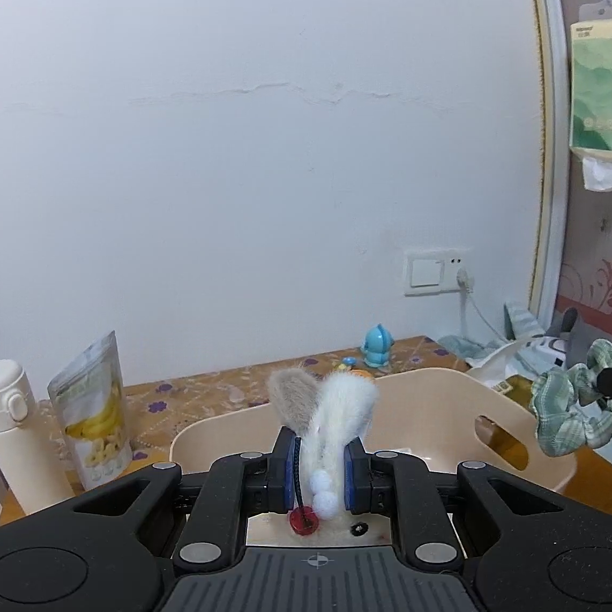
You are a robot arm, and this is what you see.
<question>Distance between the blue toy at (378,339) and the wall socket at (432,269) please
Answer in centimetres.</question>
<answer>21.3</answer>
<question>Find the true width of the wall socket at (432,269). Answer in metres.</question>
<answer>0.087</answer>
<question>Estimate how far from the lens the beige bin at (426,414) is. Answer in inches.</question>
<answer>16.8</answer>
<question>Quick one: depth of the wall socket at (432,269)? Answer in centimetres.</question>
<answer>75.4</answer>
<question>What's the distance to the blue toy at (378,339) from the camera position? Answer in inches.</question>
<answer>25.5</answer>
